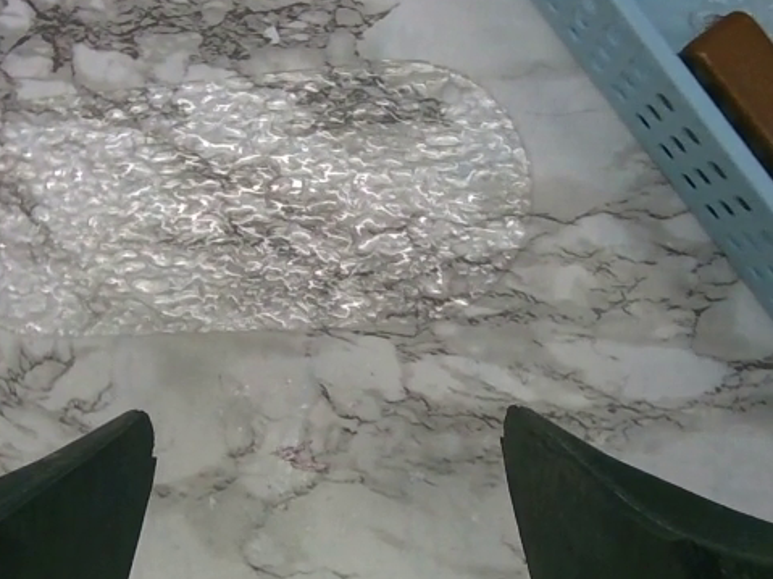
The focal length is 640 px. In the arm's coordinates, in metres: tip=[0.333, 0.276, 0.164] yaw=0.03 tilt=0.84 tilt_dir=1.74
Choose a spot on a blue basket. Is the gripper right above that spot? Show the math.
Blue basket: pixel (625, 39)
Going straight down, the gripper lands at: (391, 370)
Gap right in the picture ≈ 0.086 m
Gap up in the picture ≈ 0.114 m
Picture right, in the arm's axes = (cos(yaw), sin(yaw)) = (cos(0.03), sin(0.03)) = (1.000, 0.030)
Picture up, in the arm's axes = (-sin(yaw), cos(yaw)) = (-0.030, 1.000)
Move = gap right × picture right + gap up × picture up = 0.086 × (1.000, 0.030) + 0.114 × (-0.030, 1.000) = (0.083, 0.117) m
Goal = tip + move = (0.333, 0.276) + (0.083, 0.117) = (0.416, 0.393) m
Distance to move = √(0.083² + 0.117²) = 0.143 m
Lined up (within 0.02 m)? 0.143 ≥ 0.02, so no
